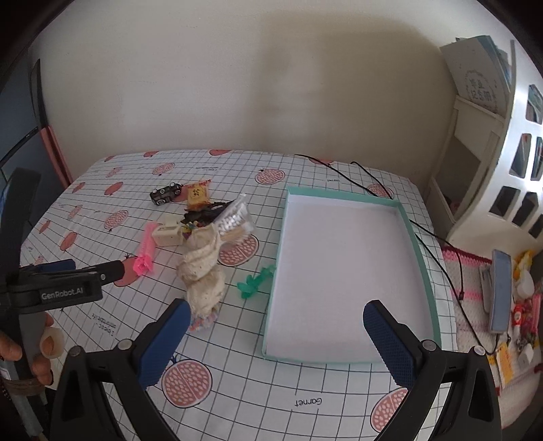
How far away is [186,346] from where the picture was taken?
0.23m

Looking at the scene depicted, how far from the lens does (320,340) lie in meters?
0.23

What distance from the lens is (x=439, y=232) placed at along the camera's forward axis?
0.42 meters

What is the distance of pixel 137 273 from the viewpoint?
0.931 feet

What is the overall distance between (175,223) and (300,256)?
22.1 cm

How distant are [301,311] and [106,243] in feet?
1.36

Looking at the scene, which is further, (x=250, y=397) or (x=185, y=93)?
(x=185, y=93)

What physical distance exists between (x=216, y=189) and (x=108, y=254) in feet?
0.91

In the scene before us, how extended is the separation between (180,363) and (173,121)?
0.74 m

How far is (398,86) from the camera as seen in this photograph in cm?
36.3

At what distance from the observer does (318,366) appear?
0.696 ft

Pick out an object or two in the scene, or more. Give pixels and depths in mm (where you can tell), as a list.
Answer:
- green clip [255, 282]: 273 mm
- black cable [378, 181]
- teal box [277, 258]

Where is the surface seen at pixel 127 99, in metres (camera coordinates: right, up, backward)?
(-0.601, 0.568, -0.539)

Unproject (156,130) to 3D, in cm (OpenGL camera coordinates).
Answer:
(-46.0, 42.2, -63.1)

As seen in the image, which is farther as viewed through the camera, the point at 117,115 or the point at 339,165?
the point at 117,115

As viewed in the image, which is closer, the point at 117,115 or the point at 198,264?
the point at 198,264

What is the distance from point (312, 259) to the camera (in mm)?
311

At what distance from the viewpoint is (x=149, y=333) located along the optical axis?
7.0cm
